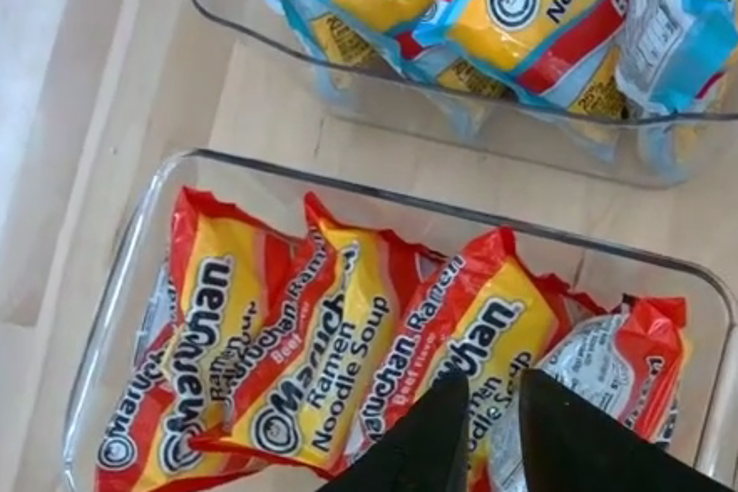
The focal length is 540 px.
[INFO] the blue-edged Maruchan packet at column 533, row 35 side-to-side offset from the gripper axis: Right: 3.0 cm.
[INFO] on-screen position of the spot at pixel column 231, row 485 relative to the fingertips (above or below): Below.
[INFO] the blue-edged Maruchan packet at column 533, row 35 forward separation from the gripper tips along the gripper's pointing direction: 16.6 cm.
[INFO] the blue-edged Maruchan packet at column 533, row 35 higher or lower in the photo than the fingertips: Higher.
